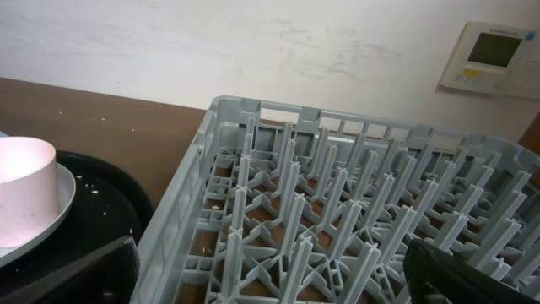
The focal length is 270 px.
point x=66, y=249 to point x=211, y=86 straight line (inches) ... 16.4
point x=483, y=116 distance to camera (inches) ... 23.4
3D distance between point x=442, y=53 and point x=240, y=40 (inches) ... 15.9
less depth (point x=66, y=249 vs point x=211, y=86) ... point x=66, y=249
